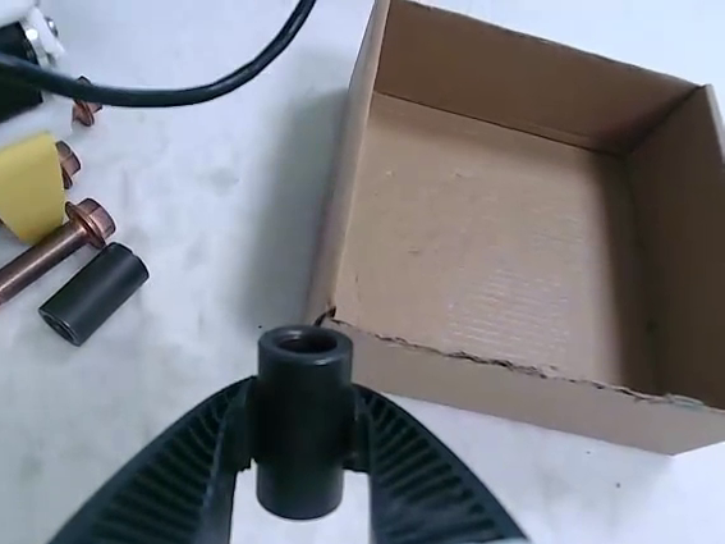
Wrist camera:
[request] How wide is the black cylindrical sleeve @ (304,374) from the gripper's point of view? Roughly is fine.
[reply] 2 cm
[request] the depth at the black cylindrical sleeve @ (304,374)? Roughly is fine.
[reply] 12 cm
